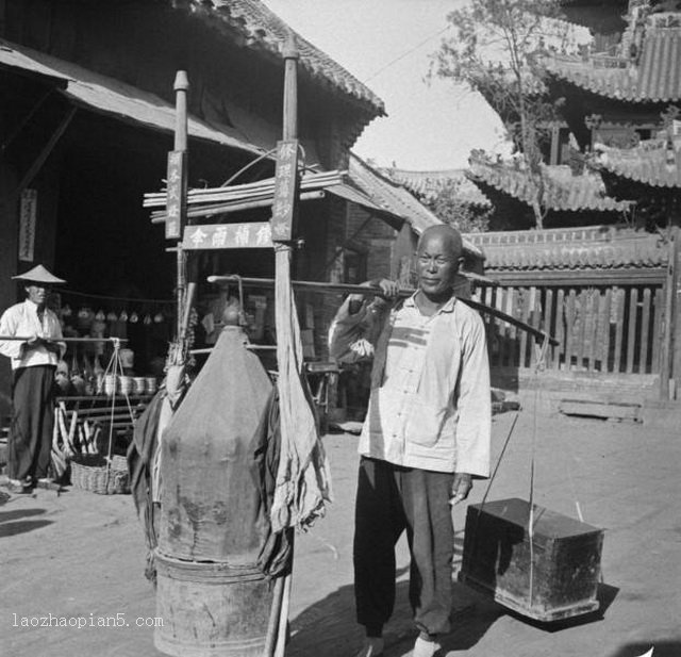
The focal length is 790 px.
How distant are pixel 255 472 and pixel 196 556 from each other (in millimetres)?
398

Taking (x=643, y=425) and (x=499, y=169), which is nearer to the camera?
(x=643, y=425)

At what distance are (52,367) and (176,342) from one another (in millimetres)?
3362

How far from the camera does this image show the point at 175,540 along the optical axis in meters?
3.07

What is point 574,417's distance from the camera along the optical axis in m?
14.3

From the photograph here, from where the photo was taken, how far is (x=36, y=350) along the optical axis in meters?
6.77

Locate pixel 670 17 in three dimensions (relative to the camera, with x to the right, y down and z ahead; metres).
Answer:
(8.01, -7.53, 19.14)

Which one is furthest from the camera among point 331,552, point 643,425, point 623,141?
point 623,141

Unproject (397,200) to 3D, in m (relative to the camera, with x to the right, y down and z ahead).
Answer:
(1.13, -2.53, 15.62)

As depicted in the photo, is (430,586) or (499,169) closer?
(430,586)

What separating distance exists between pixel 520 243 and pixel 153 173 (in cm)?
910

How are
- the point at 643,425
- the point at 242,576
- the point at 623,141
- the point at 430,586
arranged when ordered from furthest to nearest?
the point at 623,141 > the point at 643,425 > the point at 430,586 > the point at 242,576

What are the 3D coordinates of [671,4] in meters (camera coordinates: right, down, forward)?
(8.49, -8.28, 20.22)

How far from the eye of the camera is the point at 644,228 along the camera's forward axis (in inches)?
615

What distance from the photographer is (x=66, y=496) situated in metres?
6.73

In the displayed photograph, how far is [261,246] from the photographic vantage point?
3.50 m

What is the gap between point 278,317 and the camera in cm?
316

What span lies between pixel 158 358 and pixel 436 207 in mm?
15372

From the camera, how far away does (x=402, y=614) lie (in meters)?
4.24

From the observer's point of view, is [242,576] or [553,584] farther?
[553,584]

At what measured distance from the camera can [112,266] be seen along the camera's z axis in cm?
1122

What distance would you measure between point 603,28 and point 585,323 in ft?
44.9

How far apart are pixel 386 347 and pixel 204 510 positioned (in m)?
1.22
